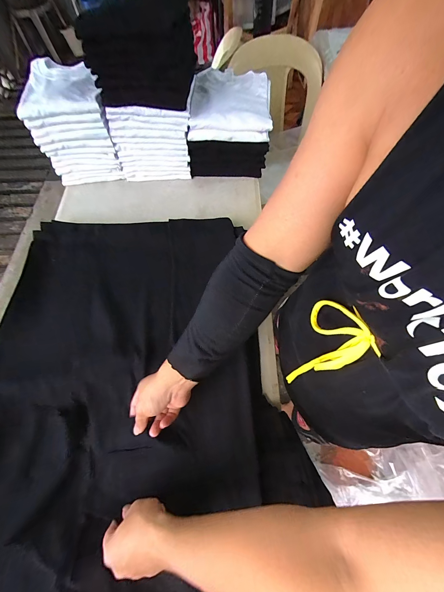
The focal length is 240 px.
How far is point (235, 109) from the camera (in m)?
0.658
